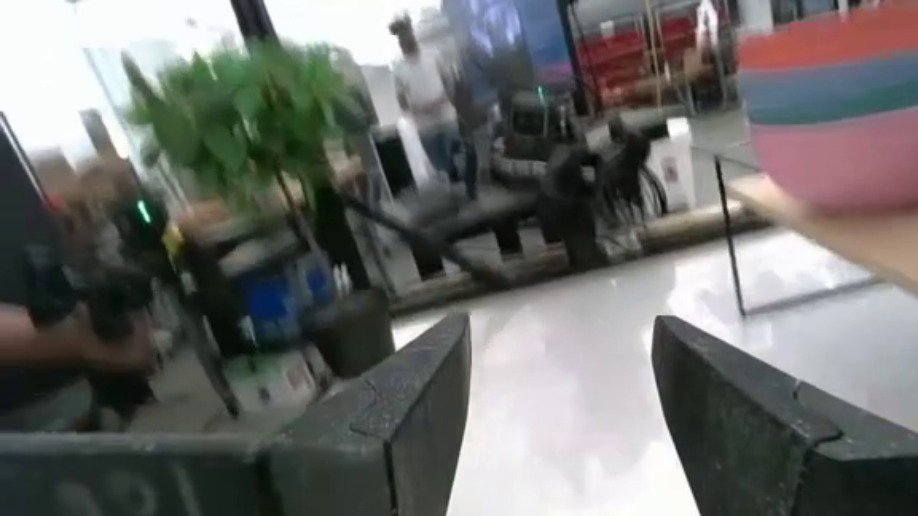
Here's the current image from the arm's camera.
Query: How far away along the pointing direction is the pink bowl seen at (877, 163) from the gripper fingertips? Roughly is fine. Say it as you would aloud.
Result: twenty-four centimetres
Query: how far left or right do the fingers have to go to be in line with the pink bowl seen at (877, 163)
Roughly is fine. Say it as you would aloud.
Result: twenty-three centimetres to the right
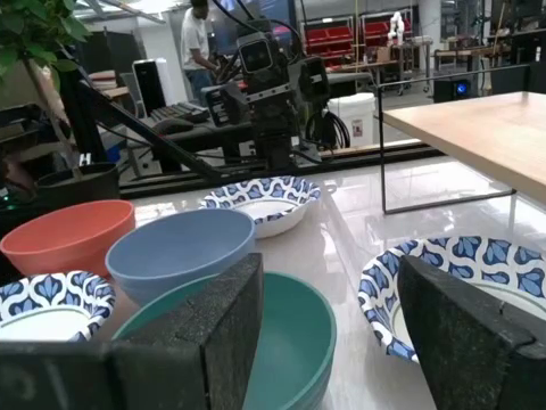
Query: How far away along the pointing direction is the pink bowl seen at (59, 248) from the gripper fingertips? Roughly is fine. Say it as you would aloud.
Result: twenty-seven centimetres
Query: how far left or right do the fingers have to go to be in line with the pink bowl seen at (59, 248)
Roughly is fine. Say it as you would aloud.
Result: twenty-seven centimetres to the left
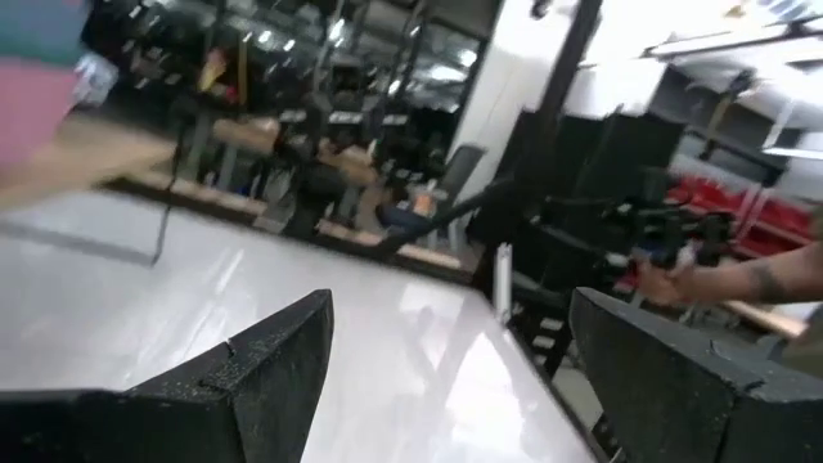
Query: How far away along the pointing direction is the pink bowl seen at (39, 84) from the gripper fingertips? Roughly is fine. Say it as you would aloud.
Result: fourteen centimetres
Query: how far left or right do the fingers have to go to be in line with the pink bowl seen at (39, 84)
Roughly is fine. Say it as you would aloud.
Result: twenty-one centimetres to the left
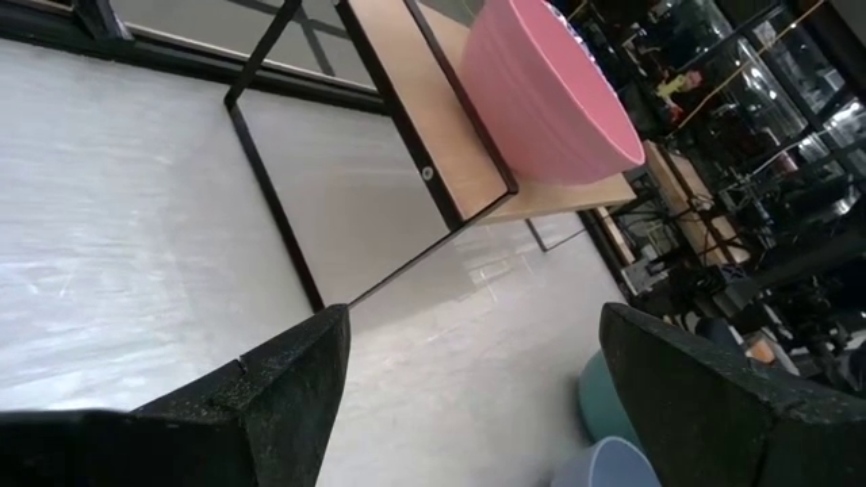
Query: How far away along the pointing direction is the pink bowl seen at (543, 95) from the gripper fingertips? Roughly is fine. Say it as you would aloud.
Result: fifteen centimetres
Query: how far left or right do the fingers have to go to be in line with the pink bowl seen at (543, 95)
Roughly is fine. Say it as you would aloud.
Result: five centimetres to the right
